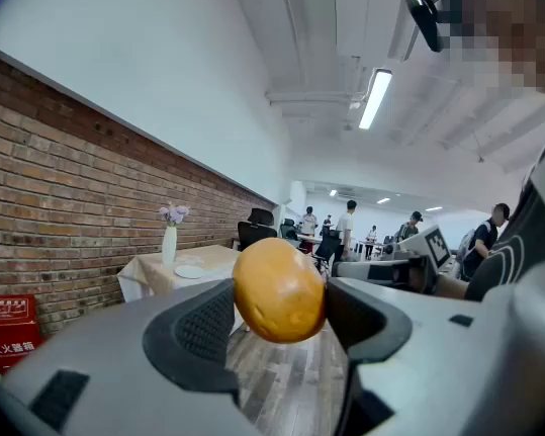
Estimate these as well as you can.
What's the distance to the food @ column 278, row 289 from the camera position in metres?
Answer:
0.084 m
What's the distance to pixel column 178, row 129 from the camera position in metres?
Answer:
0.824 m
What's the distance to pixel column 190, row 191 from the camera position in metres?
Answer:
1.228 m
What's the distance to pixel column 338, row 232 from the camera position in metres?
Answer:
2.592 m
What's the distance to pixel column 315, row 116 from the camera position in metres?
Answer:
2.430 m
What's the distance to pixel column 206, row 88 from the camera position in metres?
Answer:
0.896 m
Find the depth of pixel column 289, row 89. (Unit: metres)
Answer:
2.047 m
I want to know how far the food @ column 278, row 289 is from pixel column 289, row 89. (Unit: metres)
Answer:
2.956 m
